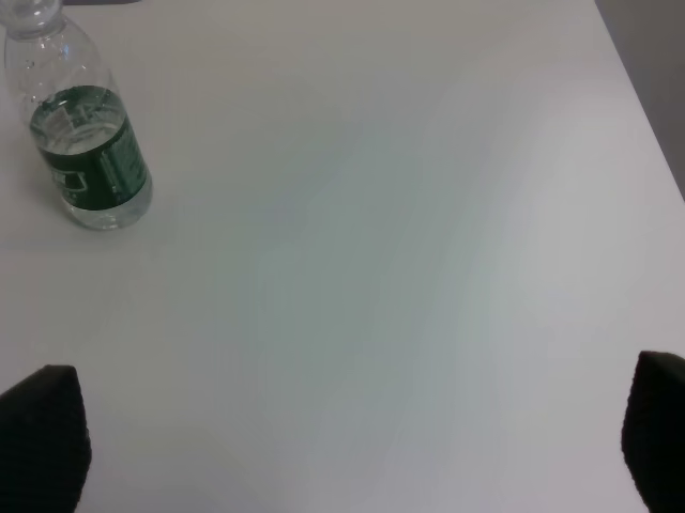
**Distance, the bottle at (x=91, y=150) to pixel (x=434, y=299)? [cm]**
21.8 centimeters

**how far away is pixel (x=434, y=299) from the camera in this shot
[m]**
0.393 meters

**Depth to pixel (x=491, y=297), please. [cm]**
39.5 centimeters

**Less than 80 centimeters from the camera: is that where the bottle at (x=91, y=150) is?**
Yes

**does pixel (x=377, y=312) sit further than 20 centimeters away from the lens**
Yes

